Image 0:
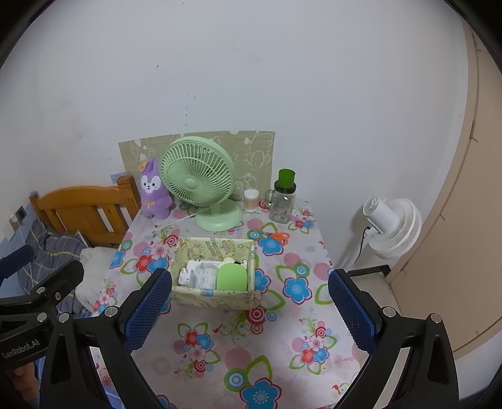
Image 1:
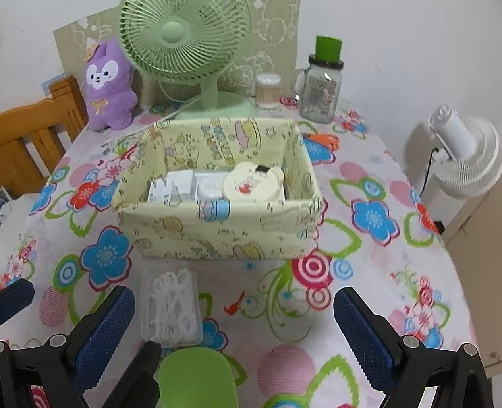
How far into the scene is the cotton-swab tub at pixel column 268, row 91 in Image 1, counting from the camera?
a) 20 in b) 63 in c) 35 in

a

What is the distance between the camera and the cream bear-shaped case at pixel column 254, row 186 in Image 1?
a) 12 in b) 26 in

a

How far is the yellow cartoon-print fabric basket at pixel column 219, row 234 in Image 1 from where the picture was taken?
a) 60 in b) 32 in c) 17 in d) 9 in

d

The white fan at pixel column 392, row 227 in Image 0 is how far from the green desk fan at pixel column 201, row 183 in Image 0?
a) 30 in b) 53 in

a

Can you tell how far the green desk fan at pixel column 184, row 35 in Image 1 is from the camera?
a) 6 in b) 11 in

b

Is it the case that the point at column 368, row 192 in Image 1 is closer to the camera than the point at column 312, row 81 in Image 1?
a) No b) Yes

b

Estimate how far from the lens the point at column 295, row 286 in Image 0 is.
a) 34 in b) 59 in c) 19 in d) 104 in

c

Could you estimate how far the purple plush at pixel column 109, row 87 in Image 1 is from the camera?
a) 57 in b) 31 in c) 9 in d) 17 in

d

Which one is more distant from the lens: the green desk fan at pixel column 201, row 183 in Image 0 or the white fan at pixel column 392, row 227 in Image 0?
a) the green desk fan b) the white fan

b

